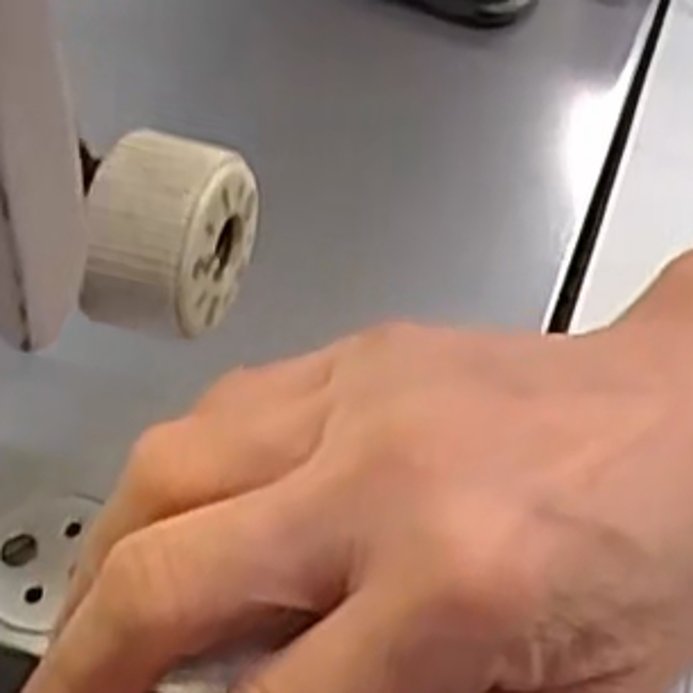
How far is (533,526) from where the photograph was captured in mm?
202

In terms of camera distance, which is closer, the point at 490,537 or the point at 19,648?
the point at 490,537

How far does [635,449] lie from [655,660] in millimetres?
32

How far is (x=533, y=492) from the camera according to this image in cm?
20.7

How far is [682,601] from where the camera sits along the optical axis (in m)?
0.21

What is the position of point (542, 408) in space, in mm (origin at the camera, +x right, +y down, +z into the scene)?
(32, 10, 224)

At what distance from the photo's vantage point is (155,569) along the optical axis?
0.21 meters

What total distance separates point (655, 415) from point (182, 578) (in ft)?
0.26

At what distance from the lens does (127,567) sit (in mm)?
207

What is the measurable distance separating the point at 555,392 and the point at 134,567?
0.07 m

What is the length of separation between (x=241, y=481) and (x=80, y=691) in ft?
0.12

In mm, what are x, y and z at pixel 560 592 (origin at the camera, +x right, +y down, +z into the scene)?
(31, 36, 203)

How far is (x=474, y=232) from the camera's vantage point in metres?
0.36

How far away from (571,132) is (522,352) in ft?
0.40

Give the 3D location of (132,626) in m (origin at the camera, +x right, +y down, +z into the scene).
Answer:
(-0.030, 0.039, 0.206)

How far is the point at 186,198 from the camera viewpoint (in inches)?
5.28

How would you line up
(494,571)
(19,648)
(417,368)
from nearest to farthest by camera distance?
(494,571) → (417,368) → (19,648)

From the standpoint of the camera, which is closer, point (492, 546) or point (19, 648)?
point (492, 546)

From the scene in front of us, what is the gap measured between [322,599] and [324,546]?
11 millimetres

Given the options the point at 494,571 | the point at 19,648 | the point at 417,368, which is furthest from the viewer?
the point at 19,648

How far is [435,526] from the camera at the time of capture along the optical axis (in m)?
0.20

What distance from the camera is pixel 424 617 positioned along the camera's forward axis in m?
0.20

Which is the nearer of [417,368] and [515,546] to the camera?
[515,546]
